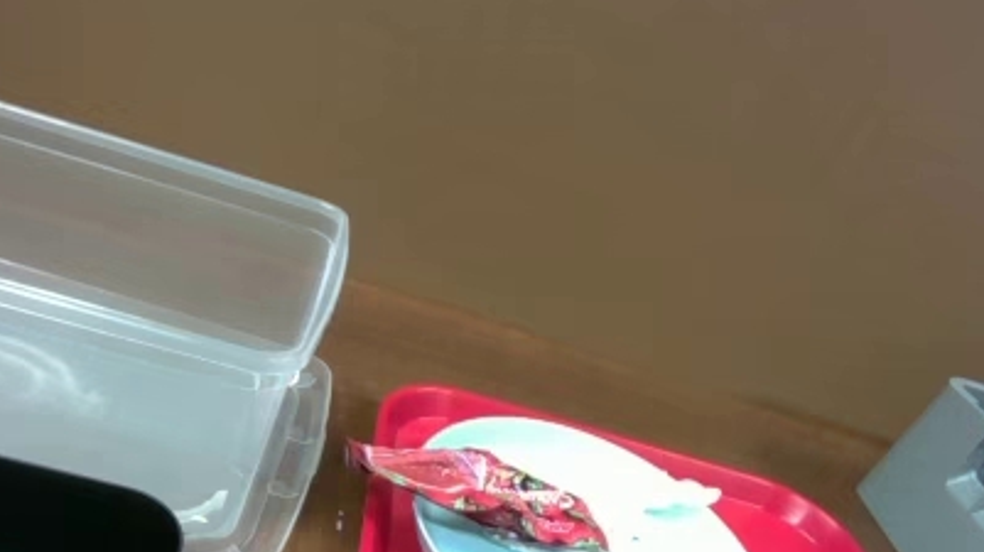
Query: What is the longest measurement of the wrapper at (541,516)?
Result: approx. 10.5 centimetres
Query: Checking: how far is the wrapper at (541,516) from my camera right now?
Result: approx. 37.1 centimetres
